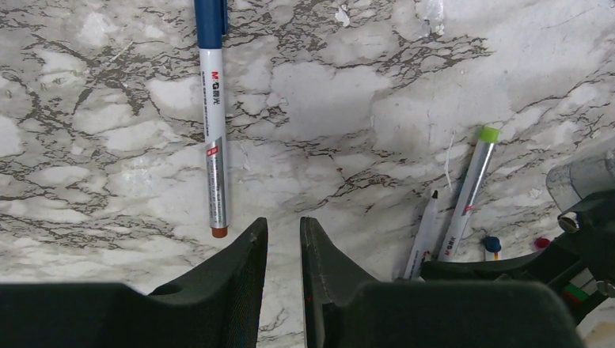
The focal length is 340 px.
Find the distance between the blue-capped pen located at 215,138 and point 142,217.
roughly 6.4 cm
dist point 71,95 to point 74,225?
roughly 6.9 cm
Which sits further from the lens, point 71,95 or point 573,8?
point 573,8
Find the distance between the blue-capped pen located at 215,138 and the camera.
roughly 16.8 cm
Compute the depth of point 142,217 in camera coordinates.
roughly 18.5 cm
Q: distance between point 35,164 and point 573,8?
roughly 30.0 cm
